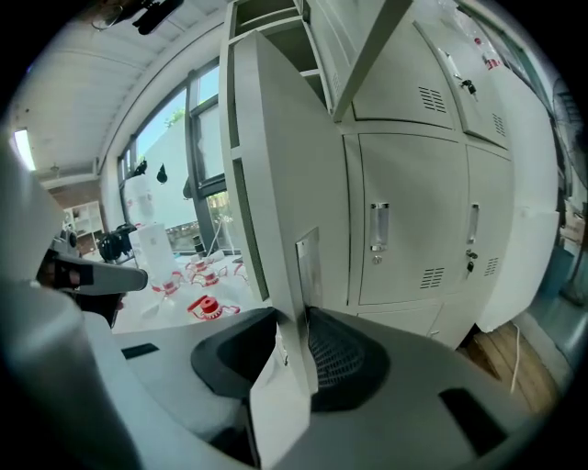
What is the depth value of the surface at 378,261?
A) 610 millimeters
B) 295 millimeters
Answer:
B
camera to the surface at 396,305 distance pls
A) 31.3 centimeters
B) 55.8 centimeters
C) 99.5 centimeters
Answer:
A
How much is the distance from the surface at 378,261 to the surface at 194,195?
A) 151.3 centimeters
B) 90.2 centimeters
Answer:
A
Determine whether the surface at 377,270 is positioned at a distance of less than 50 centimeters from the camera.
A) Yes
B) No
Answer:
A
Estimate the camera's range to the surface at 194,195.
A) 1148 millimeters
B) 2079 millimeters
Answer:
A
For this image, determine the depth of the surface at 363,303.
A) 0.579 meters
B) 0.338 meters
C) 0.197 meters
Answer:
B
